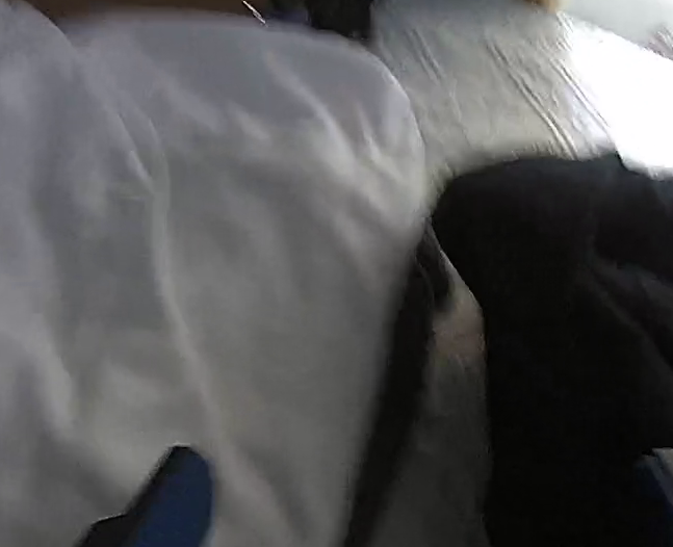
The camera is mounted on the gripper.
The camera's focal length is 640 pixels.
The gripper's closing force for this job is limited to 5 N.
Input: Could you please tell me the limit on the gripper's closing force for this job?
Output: The closing force is limited to 5 N.
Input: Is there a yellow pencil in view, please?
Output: No, there is no yellow pencil in view.
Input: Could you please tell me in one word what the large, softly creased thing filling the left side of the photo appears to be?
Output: Fabric
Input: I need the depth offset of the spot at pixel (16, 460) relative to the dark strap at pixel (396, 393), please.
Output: -3.8 cm.
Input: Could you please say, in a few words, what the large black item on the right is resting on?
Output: A pale, wrinkled surface
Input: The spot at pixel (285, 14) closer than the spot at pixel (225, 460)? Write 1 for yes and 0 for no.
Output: 0
